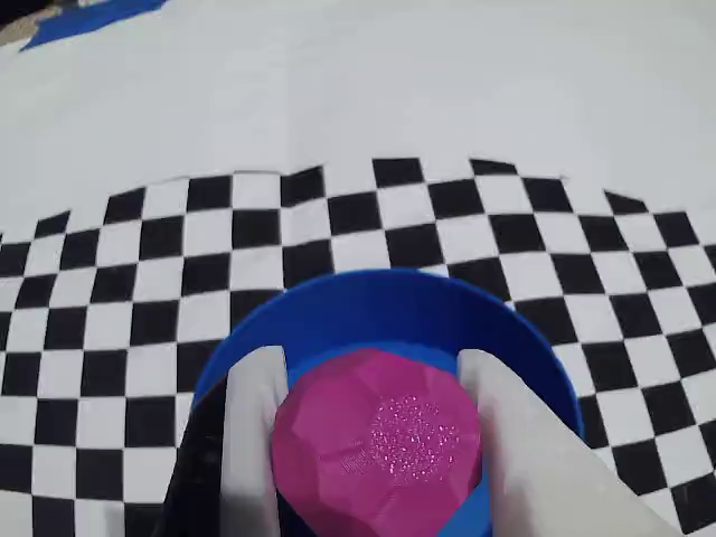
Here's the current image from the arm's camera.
Are the camera and the pale grey-white tabletop at <393, 79> separated by more than 15 centimeters? Yes or no? Yes
Find the depth of point <17, 338>. Give it in centimetres. Round it. Reply in plain English. The camera is separated from point <17, 338> by 20 centimeters.
What's the distance between point <43, 497> and the pale grey-white tabletop at <393, 79> in centimetres? Round it. Reply in plain English. As the crow flies, point <43, 497> to the pale grey-white tabletop at <393, 79> is 25 centimeters.
Camera-wise, point <275, 226> or point <363, 54>, which is closer? Reply in plain English. In this photo, of point <275, 226> and point <363, 54>, the one closer to the camera is point <275, 226>.
Between point <363, 54> and point <632, 50>, what's the distance in centimetres? Round it. Reply in plain English. Measured point to point, point <363, 54> and point <632, 50> are 16 centimeters apart.
What's the depth to point <139, 291> in centimetres? Round it. Reply in plain English. Judging by eye, point <139, 291> is 22 centimeters from the camera.
What is the direct line distance between point <139, 291> and point <17, 338> in centimetres? Round it. Reply in plain English. Between point <139, 291> and point <17, 338>, the distance is 6 centimeters.
Looking at this photo, what's the depth of point <302, 238> in centimetres? Round it. Reply in plain English. Point <302, 238> appears at a camera distance of 23 centimeters.
